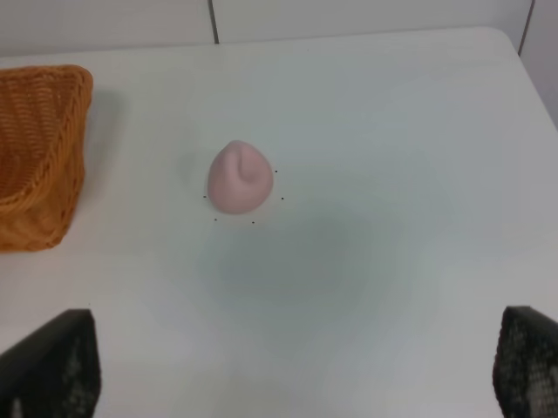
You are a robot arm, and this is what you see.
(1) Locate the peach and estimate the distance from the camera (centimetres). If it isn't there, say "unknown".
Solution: (x=237, y=177), 47.8 cm
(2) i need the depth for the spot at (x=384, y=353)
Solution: 39.2 cm
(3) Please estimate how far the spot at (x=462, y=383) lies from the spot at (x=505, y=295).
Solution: 8.5 cm
